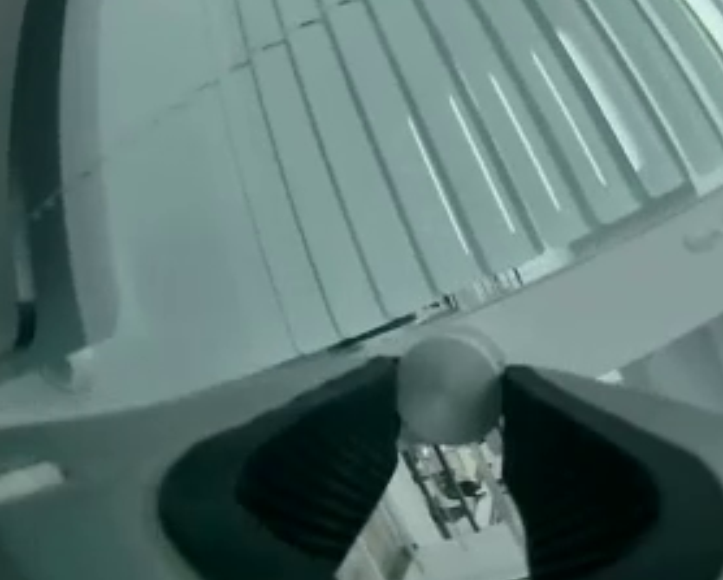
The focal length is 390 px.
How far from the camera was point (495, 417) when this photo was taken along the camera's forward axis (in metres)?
0.119

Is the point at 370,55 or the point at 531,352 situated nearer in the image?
the point at 531,352

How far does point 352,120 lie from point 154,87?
0.125 m

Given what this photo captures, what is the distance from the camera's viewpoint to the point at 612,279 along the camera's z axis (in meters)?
0.099

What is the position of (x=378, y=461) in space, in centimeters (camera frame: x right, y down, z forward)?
(0.4, 5.0, 11.7)

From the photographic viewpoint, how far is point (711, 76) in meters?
0.096

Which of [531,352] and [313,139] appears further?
[313,139]

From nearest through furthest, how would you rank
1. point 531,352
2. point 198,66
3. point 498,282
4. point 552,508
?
point 552,508 → point 531,352 → point 498,282 → point 198,66

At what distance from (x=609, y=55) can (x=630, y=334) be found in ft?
0.347

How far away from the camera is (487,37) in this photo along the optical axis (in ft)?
0.419

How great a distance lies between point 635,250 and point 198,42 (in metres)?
0.221

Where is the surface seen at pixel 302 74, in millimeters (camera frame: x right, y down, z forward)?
(-29, -92, 157)

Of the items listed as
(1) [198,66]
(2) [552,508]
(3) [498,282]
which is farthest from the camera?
(1) [198,66]

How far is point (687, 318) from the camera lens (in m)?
0.092

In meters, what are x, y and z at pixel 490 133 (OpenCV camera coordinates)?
(0.048, -0.057, 0.133)

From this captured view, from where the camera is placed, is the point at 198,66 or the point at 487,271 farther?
the point at 198,66

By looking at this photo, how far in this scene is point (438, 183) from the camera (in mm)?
141

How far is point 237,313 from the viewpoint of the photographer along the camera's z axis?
176 mm

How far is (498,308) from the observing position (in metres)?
0.112

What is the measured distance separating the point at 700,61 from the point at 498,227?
0.107 m

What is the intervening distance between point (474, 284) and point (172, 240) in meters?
0.140

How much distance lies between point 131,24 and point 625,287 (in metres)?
0.294

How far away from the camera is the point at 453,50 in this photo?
5.24 inches
